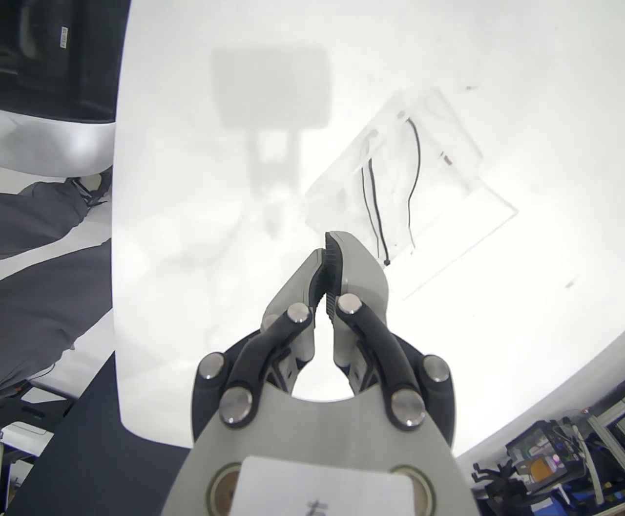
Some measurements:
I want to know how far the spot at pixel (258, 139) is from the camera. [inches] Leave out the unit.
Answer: 5.8
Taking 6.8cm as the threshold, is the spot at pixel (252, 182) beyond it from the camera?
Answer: Yes
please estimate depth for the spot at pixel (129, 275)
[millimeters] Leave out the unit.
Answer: 189
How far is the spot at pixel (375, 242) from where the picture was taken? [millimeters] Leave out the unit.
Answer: 191
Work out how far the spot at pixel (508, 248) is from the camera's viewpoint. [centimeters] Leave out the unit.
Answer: 20.3
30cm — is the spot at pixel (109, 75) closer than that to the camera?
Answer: No
